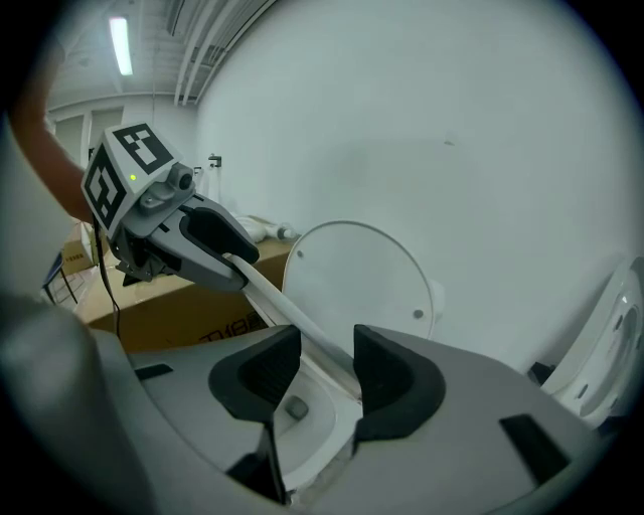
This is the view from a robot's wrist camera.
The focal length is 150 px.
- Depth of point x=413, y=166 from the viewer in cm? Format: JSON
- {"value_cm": 34.7}
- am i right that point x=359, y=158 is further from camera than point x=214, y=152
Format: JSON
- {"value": false}
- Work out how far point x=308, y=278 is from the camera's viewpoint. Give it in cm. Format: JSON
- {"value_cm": 36.0}
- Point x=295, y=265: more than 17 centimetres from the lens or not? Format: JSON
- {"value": true}
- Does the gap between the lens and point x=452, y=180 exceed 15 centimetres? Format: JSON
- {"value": true}
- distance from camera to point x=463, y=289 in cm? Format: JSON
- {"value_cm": 33.3}
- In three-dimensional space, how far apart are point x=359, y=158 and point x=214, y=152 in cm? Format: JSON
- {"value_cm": 179.2}
